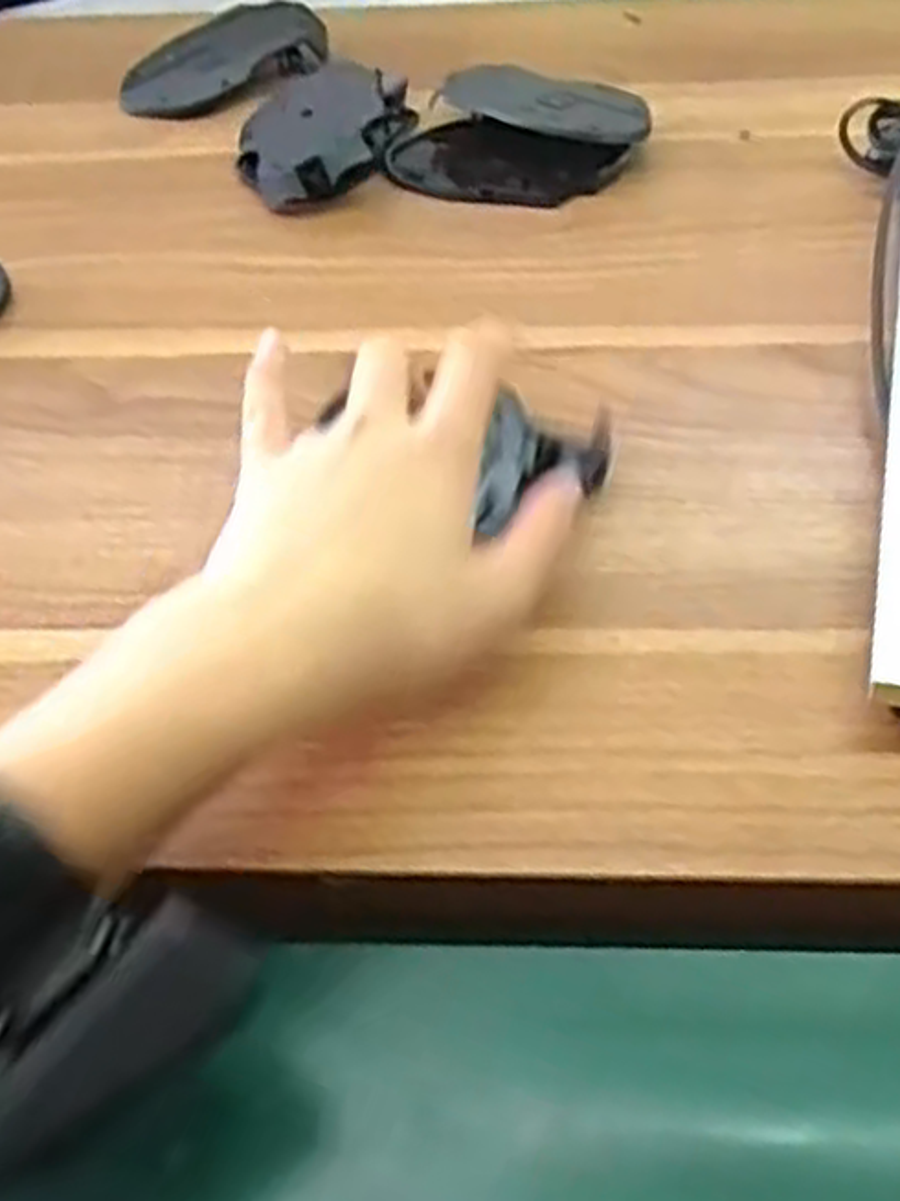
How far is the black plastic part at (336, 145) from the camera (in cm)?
64.9
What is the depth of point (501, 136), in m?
0.62
